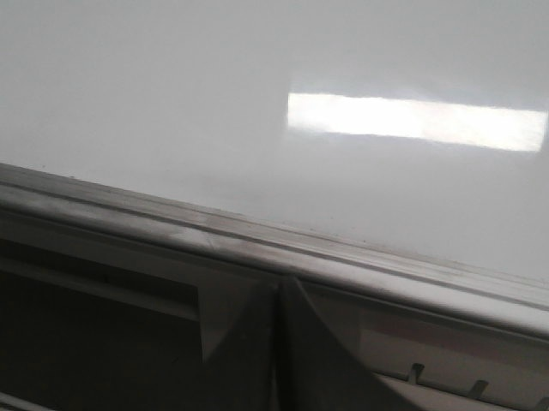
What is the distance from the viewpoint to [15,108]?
22.8 centimetres

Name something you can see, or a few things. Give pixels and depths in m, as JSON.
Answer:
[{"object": "edge strip", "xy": [129, 210], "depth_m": 0.190}]

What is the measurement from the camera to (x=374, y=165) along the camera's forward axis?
203 millimetres

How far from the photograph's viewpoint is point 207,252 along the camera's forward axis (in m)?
0.176

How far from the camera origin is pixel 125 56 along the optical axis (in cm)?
22.9

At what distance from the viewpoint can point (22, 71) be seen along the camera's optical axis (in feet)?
0.763

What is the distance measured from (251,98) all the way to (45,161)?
111 millimetres

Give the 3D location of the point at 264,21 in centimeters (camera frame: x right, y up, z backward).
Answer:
(-0.7, 9.4, -22.6)

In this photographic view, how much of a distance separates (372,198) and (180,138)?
101 millimetres

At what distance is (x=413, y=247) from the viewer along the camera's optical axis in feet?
0.627

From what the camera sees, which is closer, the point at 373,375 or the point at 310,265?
the point at 373,375

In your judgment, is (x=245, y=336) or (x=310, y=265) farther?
(x=310, y=265)

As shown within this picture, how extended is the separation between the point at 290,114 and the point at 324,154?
0.091 feet

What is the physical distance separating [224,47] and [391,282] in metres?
0.148

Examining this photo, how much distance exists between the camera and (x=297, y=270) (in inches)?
6.51

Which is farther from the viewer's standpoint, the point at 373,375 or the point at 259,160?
the point at 259,160

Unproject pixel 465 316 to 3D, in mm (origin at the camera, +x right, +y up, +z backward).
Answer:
(68, -43, -153)

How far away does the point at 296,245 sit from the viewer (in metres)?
0.174
